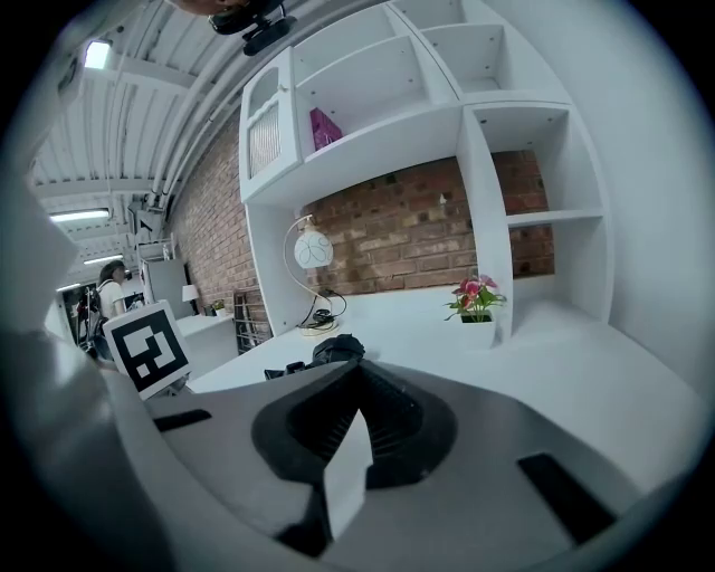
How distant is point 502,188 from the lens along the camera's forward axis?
1.488 ft

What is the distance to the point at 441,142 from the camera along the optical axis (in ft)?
1.225

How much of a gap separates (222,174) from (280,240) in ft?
3.982

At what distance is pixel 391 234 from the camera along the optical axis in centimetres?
66.5

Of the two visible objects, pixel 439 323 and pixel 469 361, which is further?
pixel 439 323

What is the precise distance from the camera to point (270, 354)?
1.514 ft

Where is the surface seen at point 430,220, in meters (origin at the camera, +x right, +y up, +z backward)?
(0.269, 0.229, -0.596)

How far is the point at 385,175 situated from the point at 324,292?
1.979 feet

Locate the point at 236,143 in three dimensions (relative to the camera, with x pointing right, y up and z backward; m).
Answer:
(-1.006, 1.118, -0.961)

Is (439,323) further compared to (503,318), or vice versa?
(439,323)

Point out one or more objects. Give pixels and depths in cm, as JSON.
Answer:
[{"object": "umbrella", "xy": [336, 350], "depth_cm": 29.5}, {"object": "table", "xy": [425, 325], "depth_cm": 45.5}]

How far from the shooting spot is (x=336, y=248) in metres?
0.779

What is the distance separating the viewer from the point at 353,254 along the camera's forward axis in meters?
0.750

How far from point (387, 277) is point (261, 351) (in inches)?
21.66

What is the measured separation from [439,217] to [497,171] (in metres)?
0.285

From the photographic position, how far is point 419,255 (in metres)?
0.641

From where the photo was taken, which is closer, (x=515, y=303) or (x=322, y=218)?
(x=515, y=303)

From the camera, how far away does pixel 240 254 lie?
3.669ft
